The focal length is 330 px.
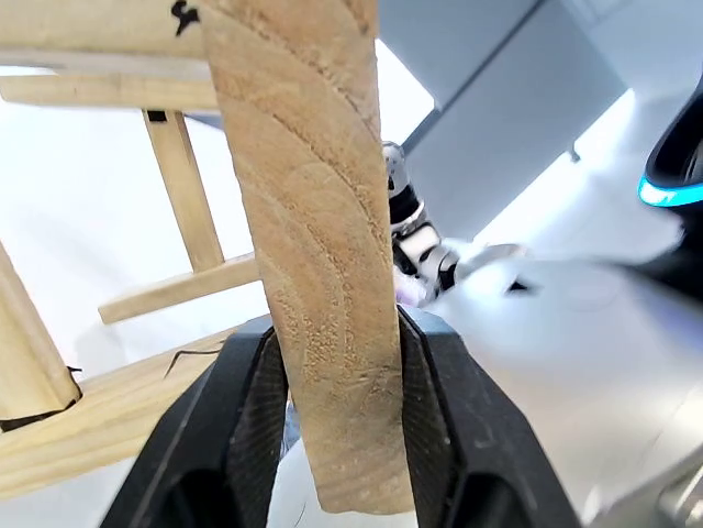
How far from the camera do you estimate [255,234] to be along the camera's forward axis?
7.1 cm

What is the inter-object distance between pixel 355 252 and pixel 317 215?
1.1 centimetres

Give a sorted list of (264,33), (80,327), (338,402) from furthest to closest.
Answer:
(80,327) > (338,402) > (264,33)

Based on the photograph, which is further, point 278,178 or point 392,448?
point 392,448

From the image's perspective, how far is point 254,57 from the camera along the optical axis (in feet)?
0.201

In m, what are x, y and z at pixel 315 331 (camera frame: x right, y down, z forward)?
(-0.008, 0.010, 0.078)

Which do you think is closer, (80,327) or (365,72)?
(365,72)

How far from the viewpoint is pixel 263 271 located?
74 mm

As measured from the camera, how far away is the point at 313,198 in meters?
0.069

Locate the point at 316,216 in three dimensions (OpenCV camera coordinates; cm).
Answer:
(-0.7, -1.5, 7.0)

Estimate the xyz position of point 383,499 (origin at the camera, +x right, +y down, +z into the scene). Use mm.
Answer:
(10, 62, 98)

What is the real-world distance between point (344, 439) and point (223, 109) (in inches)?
3.22

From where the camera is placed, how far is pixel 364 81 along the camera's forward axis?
0.211 ft

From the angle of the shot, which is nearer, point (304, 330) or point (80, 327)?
point (304, 330)

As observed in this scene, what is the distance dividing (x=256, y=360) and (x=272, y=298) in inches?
0.55

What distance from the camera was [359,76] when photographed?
64mm

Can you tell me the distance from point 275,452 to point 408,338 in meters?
0.040

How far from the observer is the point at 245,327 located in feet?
0.280

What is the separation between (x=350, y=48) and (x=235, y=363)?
66 millimetres

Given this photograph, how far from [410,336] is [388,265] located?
18mm

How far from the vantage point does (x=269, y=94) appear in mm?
64

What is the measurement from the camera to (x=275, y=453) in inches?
2.94

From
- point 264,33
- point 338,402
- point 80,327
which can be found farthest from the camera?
point 80,327
